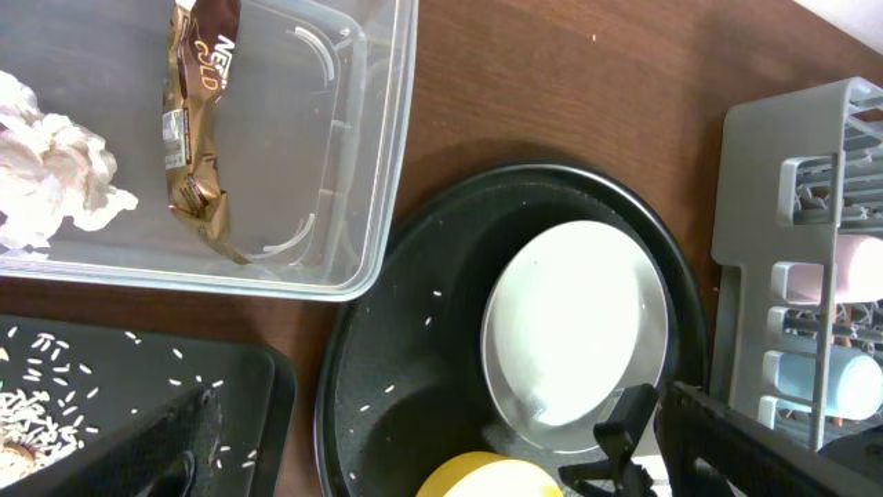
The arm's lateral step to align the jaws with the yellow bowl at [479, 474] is 1 inch to the right.
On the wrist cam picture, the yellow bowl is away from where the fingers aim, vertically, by 7 inches down.
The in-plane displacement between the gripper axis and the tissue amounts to 7 inches to the left and 1 inch up.
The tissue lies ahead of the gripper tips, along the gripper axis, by 5 inches.
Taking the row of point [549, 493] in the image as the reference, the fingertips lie above it.
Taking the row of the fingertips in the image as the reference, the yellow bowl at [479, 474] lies below it.
